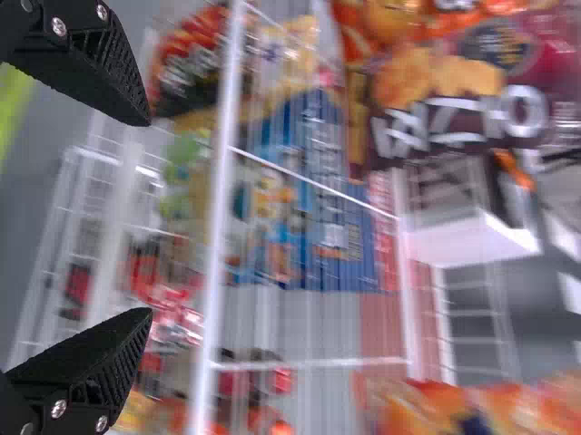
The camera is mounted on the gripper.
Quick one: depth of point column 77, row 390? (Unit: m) 0.10 metres
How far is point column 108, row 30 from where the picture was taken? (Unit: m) 0.11 metres
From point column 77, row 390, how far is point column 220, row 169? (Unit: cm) 25 centimetres
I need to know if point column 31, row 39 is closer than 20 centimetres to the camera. yes
